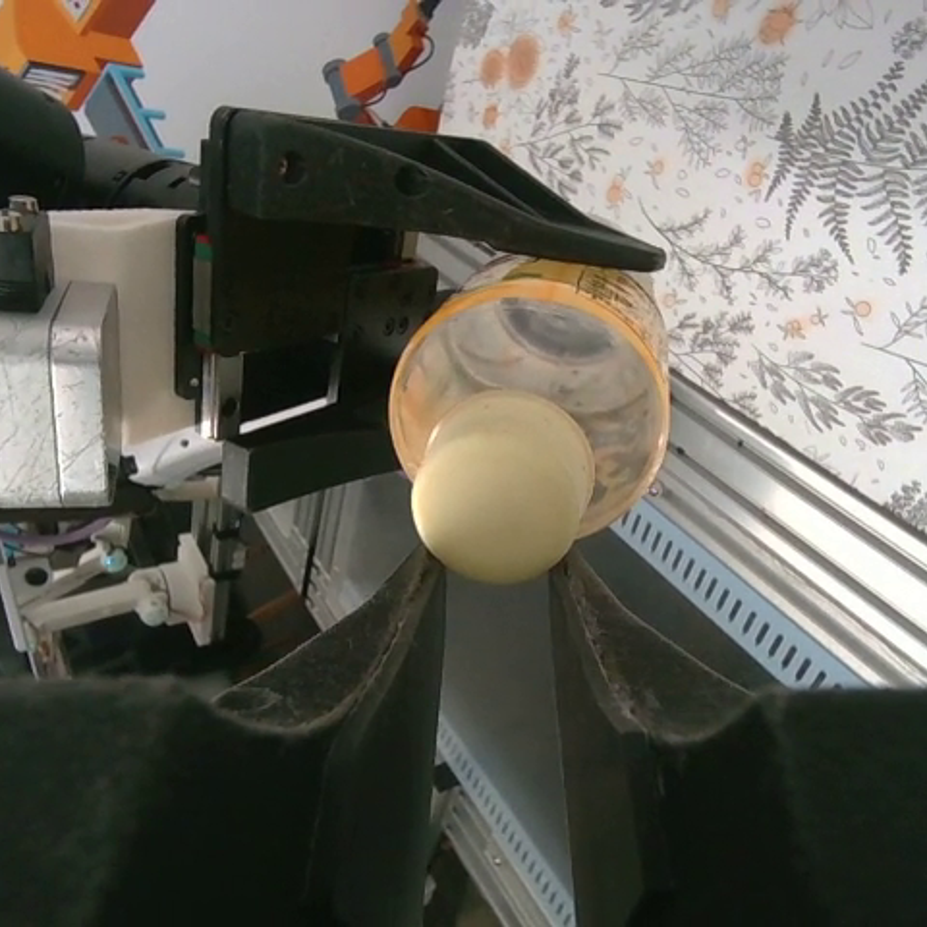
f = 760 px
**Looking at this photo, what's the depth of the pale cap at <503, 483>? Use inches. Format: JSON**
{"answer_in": 5.1}

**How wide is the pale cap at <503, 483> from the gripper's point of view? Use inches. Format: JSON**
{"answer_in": 1.2}

